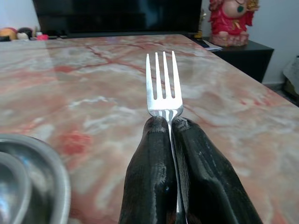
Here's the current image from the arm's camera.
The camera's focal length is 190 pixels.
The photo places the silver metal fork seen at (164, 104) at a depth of 12 cm.
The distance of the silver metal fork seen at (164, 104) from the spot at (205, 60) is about 41 cm.
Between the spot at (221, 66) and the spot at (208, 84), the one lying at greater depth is the spot at (221, 66).
